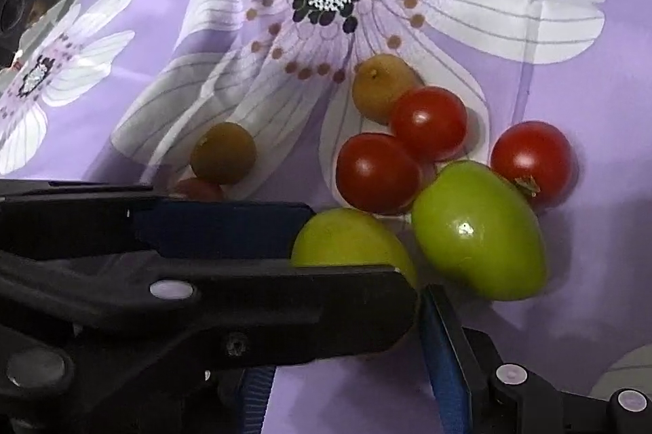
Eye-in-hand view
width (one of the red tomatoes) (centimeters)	2.8
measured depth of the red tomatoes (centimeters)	13.9
